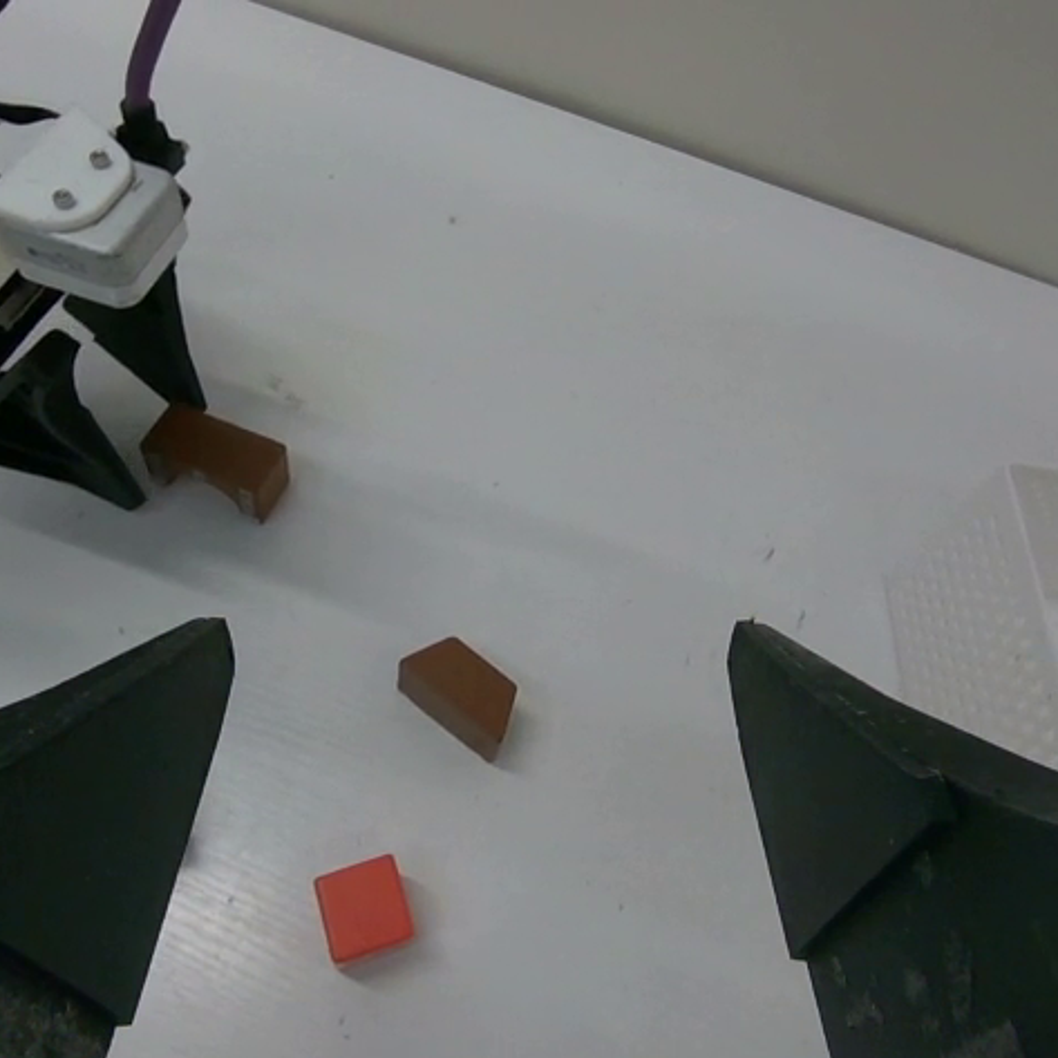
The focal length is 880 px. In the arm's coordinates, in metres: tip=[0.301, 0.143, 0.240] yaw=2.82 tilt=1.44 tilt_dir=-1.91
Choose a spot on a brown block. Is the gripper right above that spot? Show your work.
Brown block: pixel (452, 683)
Spot straight below the gripper: (430, 895)
Gap right in the image ≈ 0.004 m
Gap up in the image ≈ 0.075 m
Image right, in the arm's axes = (cos(yaw), sin(yaw)) = (cos(2.82), sin(2.82)) = (-0.949, 0.316)
Image up, in the arm's axes = (-sin(yaw), cos(yaw)) = (-0.316, -0.949)
Move = gap right × image right + gap up × image up = 0.004 × (-0.949, 0.316) + 0.075 × (-0.316, -0.949) = (-0.027, -0.070) m
Target = tip + move = (0.301, 0.143) + (-0.027, -0.070) = (0.274, 0.073) m
Distance to move = √((-0.027)² + (-0.070)²) = 0.075 m
Lined up (within 0.02 m)? 0.075 ≥ 0.02, so no
